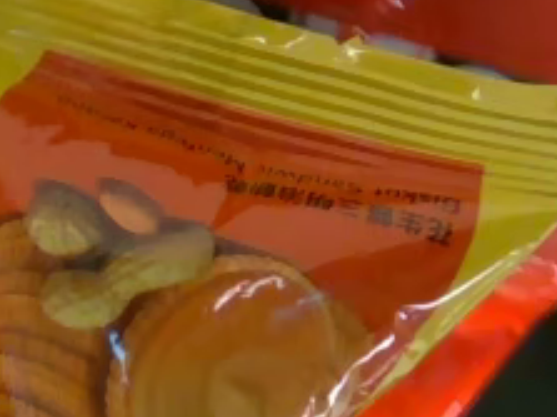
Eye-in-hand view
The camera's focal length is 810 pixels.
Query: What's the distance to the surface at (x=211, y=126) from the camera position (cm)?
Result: 8.2 cm.
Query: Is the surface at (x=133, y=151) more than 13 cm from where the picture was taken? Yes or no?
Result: No.
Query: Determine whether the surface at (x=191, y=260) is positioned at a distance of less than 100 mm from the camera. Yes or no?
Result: Yes.
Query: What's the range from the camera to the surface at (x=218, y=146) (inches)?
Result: 3.2 in.
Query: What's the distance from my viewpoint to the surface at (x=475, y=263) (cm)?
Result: 9.1 cm.
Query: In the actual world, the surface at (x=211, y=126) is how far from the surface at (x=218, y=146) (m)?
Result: 0.002 m.
